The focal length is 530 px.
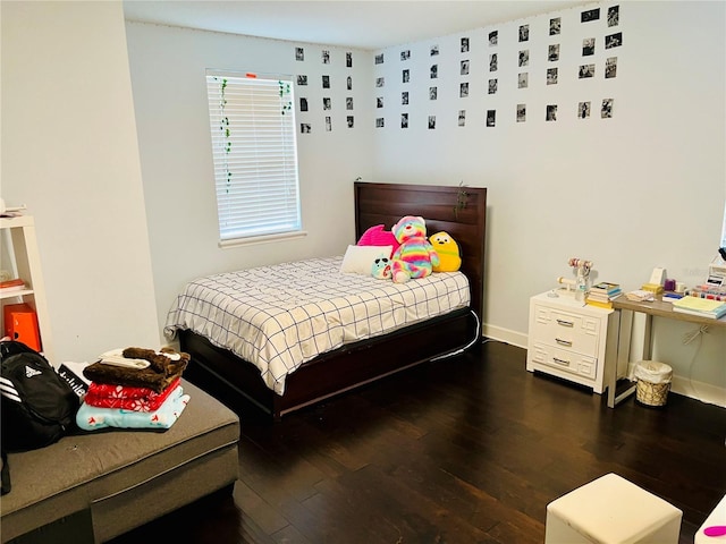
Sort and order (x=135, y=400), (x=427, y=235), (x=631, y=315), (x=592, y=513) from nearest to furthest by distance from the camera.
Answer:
1. (x=592, y=513)
2. (x=135, y=400)
3. (x=631, y=315)
4. (x=427, y=235)

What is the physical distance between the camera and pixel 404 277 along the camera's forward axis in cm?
367

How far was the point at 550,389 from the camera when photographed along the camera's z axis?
337cm

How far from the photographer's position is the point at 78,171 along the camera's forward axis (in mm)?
2566

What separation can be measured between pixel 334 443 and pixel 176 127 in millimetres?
2485

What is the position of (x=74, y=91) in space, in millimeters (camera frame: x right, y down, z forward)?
(-1360, -853, 2500)

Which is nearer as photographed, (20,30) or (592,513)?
(592,513)

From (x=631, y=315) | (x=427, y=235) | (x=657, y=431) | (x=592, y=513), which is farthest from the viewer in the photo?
(x=427, y=235)

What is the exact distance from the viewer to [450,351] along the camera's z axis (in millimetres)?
3963

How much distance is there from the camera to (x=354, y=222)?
4988 millimetres

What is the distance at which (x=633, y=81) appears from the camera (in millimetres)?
3182

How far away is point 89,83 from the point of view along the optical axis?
254cm

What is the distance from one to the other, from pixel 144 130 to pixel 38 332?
184 centimetres

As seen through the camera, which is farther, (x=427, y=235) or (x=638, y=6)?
(x=427, y=235)

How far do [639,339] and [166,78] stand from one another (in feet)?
11.8

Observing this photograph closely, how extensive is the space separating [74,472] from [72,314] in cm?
102

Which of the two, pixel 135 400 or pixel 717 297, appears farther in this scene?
pixel 717 297

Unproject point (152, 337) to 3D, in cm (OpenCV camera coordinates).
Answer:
(-116, 36, 293)

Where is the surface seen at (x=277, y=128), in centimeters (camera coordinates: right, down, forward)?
(-70, -117, 434)

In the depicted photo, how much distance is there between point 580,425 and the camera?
9.57 feet

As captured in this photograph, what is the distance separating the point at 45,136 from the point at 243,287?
1543 millimetres

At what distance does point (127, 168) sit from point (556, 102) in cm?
272

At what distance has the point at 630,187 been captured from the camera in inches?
130
